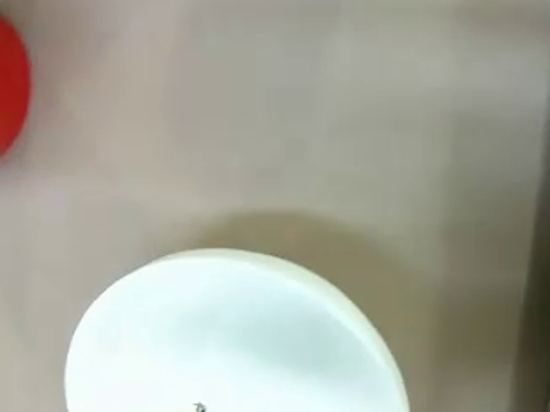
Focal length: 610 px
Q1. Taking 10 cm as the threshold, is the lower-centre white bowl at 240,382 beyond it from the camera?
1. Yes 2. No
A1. 1.

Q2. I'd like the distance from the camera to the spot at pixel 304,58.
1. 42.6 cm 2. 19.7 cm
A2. 2.

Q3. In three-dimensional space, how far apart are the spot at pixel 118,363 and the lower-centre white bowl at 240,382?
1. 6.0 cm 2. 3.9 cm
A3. 2.

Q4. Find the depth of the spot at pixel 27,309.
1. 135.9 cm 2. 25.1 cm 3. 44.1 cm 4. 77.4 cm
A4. 2.

